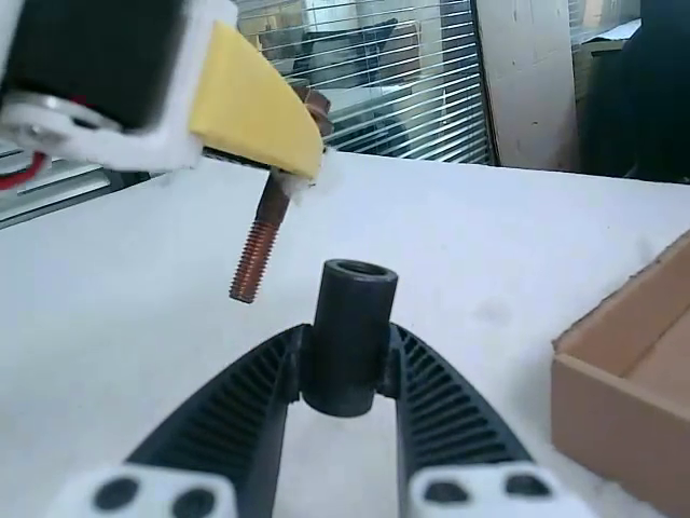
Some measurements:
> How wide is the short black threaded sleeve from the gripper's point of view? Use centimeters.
2.1
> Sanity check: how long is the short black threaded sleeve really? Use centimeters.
3.9
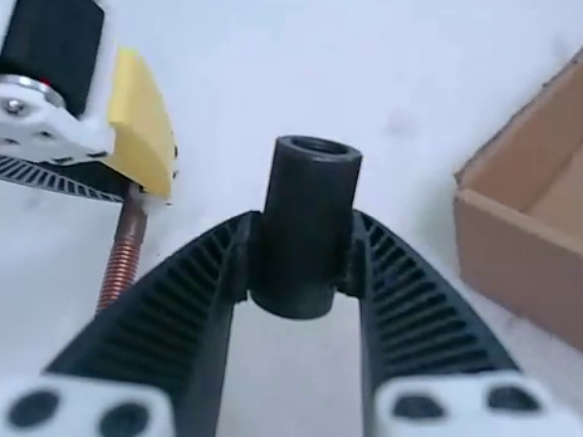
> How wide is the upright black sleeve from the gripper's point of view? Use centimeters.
1.9
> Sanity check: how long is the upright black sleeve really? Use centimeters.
3.9
